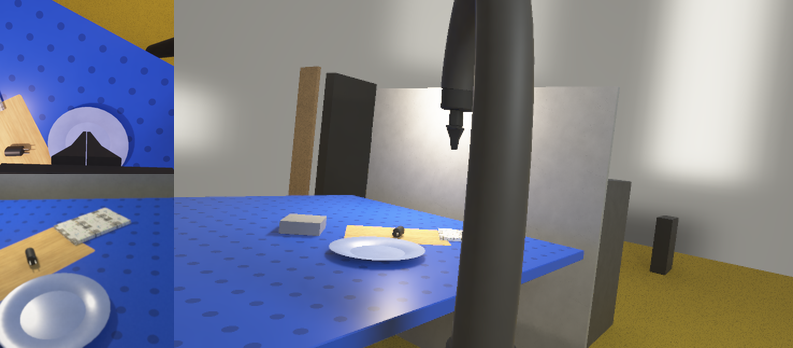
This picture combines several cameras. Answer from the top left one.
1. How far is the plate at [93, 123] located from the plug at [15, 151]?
22.4 centimeters
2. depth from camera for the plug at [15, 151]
39.1 centimeters
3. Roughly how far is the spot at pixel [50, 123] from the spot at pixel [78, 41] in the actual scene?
23.3 centimeters
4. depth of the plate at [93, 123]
39.1 centimeters
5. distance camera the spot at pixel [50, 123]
40.1 centimeters
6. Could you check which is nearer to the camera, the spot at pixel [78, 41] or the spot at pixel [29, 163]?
The spot at pixel [78, 41]
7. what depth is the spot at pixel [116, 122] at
37.7 centimeters
